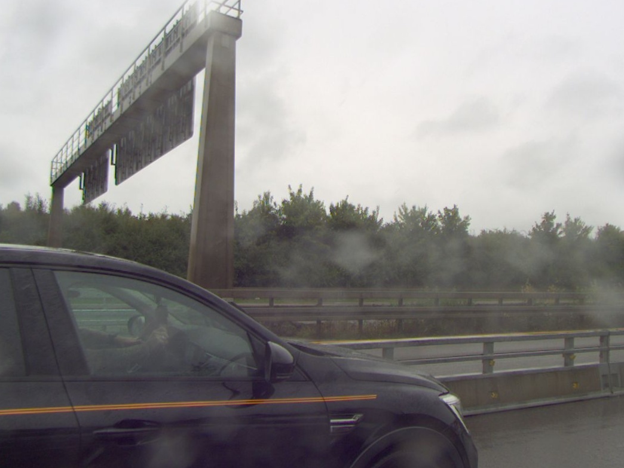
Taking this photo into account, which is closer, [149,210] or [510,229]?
[149,210]

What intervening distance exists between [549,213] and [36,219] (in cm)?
4843

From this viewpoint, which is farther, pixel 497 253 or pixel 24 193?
pixel 497 253

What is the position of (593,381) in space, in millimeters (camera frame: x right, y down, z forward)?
(3583, 1815, 7612)

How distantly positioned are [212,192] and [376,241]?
118 ft

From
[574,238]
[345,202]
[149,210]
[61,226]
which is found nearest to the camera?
[61,226]

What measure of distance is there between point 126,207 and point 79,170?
46.6ft

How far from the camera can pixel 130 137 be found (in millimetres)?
22856

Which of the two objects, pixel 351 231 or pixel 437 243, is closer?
pixel 351 231

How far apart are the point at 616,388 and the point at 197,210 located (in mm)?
9476

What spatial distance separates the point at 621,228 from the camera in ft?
258

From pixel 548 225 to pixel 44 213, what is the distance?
159 feet

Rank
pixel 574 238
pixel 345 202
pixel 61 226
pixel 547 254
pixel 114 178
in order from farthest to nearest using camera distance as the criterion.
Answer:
pixel 574 238 > pixel 547 254 > pixel 345 202 > pixel 61 226 > pixel 114 178

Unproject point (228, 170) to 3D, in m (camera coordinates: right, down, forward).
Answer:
(-2.09, -1.49, 14.55)

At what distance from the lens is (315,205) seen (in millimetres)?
44870

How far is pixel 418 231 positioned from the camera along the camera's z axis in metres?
52.6

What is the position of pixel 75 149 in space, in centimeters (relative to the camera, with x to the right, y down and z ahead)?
(-1123, -382, 2755)

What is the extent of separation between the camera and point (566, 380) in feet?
24.8

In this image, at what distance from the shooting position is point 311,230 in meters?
44.9

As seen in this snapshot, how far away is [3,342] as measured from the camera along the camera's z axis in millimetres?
2677

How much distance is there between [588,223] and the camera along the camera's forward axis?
63.5 metres

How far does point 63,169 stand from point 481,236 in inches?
1482

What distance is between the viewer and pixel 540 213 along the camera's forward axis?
62352 mm
